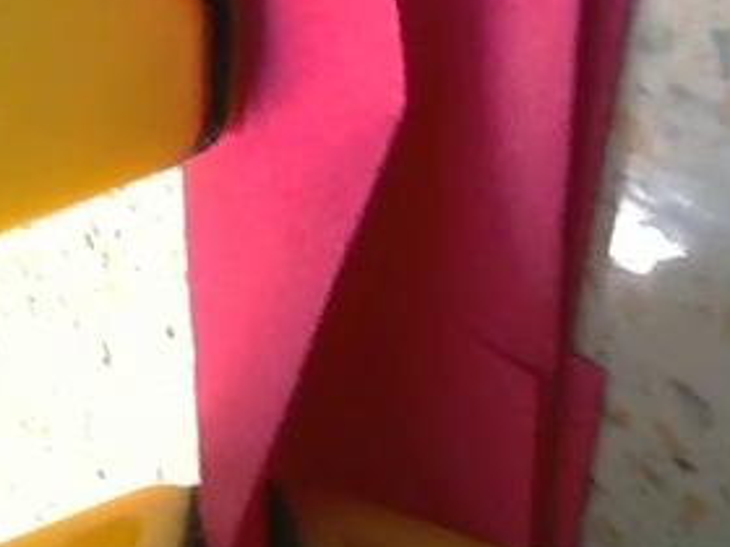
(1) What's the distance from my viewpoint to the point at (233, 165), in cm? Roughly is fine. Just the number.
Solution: 8
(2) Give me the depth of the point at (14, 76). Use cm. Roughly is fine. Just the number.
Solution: 7
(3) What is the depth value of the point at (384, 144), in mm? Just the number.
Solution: 69
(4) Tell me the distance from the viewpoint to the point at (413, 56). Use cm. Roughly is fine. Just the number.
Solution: 7
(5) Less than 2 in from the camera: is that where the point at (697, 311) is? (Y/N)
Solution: N
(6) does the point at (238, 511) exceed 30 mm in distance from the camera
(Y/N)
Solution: Y
